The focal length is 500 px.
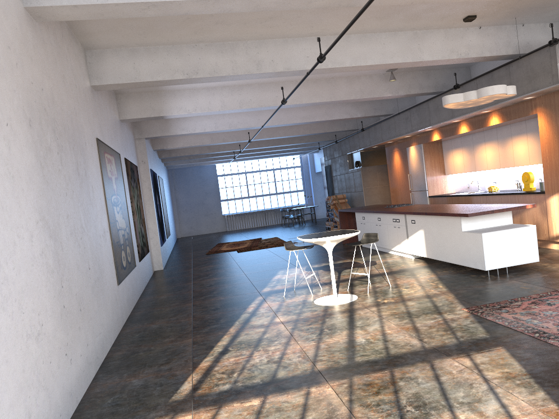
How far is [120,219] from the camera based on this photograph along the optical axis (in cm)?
829

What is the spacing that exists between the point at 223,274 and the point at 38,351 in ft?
24.5

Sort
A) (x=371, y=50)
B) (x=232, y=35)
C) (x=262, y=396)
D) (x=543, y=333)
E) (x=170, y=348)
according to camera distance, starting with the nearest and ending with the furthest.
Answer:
(x=262, y=396) → (x=543, y=333) → (x=170, y=348) → (x=232, y=35) → (x=371, y=50)

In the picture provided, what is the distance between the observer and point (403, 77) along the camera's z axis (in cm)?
1117

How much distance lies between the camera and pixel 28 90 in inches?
166

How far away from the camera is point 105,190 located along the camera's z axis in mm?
7269

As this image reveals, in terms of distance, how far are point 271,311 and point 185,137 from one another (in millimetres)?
10303

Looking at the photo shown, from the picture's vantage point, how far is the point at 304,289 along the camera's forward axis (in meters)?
8.04

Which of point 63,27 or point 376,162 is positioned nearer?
point 63,27

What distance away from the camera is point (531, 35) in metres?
8.48

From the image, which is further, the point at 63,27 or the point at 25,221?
the point at 63,27

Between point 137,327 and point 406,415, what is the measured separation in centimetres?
461

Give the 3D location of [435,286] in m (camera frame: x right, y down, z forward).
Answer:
(2.24, 1.10, 7.02)

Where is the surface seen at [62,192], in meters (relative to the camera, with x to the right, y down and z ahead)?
(-2.07, -0.16, 4.84)

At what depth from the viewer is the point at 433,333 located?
16.2 feet

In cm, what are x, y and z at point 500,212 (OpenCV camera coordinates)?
(349, 5, 773)

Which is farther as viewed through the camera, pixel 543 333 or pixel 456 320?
pixel 456 320

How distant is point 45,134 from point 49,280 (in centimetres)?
136

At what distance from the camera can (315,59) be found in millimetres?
7824

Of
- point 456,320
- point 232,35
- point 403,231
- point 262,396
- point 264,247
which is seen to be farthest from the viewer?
point 264,247

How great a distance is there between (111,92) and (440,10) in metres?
5.98

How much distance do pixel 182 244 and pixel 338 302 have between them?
48.9 ft

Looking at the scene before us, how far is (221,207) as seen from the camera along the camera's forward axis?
2653 centimetres
